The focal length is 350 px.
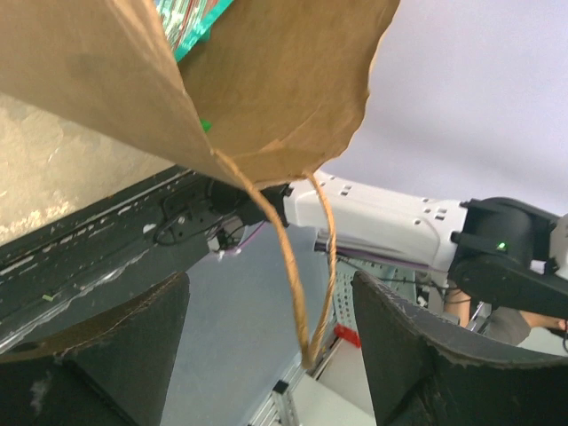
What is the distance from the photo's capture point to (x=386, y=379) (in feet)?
0.326

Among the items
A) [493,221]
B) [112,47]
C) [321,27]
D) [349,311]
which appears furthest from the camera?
[349,311]

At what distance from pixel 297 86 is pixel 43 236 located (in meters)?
0.285

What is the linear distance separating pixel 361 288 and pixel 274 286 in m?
0.564

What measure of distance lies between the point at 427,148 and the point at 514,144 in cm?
13.3

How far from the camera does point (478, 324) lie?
60.4cm

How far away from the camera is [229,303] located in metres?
0.582

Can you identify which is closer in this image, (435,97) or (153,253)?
(153,253)

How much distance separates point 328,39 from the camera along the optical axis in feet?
0.866

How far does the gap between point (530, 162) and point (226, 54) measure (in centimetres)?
49.6

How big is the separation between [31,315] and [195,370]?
27.0 cm

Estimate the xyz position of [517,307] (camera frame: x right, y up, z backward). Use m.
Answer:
(0.214, -0.085, -0.319)

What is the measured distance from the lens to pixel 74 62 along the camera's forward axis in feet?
0.409

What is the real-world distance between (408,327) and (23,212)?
367 millimetres

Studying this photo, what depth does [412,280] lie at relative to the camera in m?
0.728

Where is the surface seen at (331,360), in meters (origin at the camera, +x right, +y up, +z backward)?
(0.342, -1.153, -2.741)

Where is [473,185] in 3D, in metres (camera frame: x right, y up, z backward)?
(0.327, 0.055, -0.607)

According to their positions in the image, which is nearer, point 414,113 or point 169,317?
point 169,317

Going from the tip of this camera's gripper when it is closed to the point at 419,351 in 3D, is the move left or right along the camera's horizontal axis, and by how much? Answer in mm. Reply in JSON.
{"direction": "right", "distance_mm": 37}

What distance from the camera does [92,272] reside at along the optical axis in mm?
378

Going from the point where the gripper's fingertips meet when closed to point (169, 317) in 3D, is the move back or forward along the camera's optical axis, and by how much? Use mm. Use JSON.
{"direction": "back", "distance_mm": 27}

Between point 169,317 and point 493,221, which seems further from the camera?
point 493,221

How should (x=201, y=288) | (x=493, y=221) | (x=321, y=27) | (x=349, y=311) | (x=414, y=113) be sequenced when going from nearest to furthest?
(x=321, y=27) → (x=493, y=221) → (x=201, y=288) → (x=414, y=113) → (x=349, y=311)

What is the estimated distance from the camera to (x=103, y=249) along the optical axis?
0.385 meters

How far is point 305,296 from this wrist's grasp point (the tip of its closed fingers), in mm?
673

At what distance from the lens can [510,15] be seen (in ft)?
1.544

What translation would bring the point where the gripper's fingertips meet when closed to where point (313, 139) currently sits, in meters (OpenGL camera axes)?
(0.025, 0.076, -0.082)
